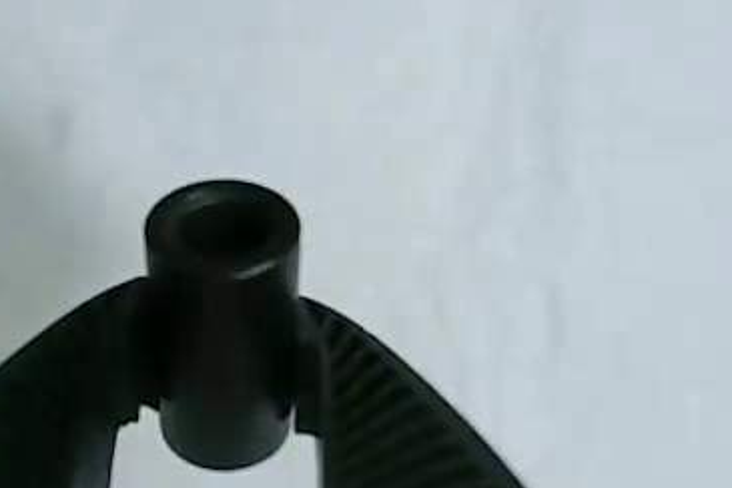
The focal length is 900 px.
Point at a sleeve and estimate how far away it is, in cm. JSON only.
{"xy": [225, 306], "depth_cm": 11.3}
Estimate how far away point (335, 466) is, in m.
0.095
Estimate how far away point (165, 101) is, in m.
0.182
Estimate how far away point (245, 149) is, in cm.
18.2
